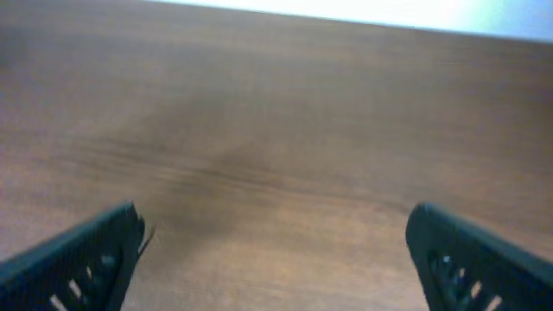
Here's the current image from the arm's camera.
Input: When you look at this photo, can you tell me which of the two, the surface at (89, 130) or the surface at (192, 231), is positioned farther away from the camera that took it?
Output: the surface at (89, 130)
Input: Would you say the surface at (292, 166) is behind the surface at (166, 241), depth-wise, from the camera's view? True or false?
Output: true
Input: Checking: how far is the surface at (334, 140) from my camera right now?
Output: 39 centimetres
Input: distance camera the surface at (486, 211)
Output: 33 centimetres
